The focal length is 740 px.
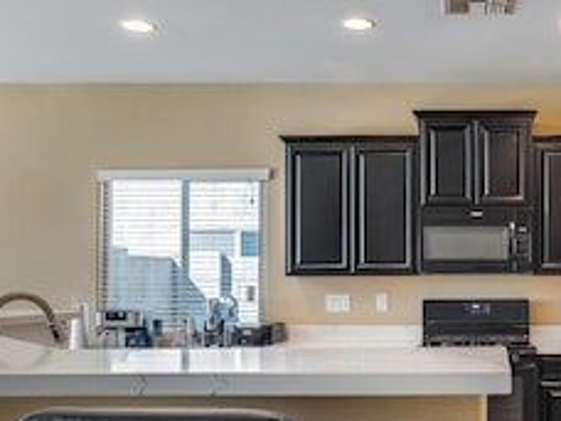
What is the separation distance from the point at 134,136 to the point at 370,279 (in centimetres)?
192

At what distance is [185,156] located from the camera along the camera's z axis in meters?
5.50

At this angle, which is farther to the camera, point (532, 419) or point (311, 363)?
point (532, 419)

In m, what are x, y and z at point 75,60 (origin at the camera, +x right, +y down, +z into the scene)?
(-1.19, -0.91, 5.15)

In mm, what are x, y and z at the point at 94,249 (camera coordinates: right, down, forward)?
(-1212, 294, 5598)

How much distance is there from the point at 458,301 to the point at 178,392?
371 cm

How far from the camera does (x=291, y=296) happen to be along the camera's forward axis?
5.26 m

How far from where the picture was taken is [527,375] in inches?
172

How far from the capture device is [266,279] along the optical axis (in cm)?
532

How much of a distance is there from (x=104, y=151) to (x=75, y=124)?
28 cm

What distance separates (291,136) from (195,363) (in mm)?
3617

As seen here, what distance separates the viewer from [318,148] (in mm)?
5012

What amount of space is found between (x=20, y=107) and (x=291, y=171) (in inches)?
78.8

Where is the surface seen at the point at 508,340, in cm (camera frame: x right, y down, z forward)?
(149, 86, 465)

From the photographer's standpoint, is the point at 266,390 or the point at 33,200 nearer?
the point at 266,390

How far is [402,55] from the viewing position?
4.51 meters

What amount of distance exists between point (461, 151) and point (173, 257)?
2.15 m

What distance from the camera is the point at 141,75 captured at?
17.7 ft

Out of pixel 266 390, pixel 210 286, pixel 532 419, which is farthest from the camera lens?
pixel 210 286

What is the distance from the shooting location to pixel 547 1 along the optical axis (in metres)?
3.45

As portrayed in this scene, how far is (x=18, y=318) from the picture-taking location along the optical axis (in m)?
4.00

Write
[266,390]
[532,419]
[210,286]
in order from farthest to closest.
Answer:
[210,286], [532,419], [266,390]
